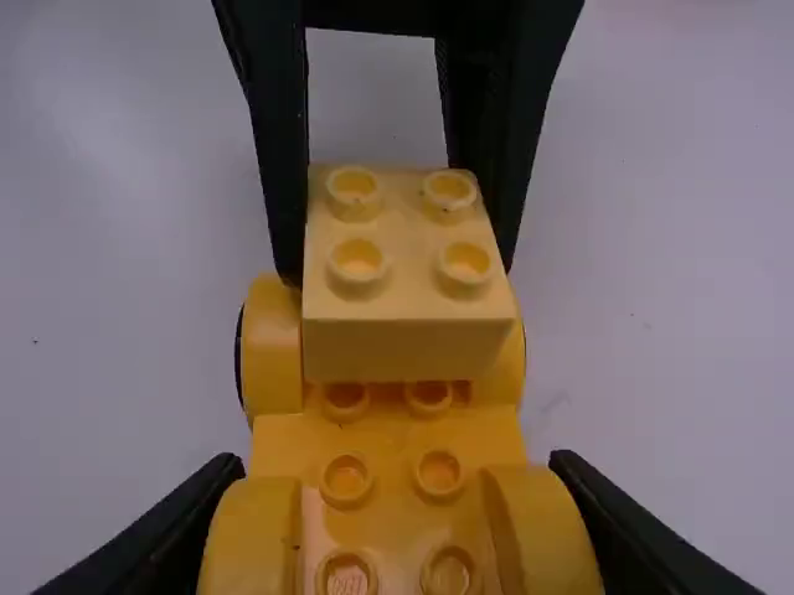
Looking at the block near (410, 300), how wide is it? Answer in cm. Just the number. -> 3.2
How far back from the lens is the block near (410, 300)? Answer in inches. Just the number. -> 2.9
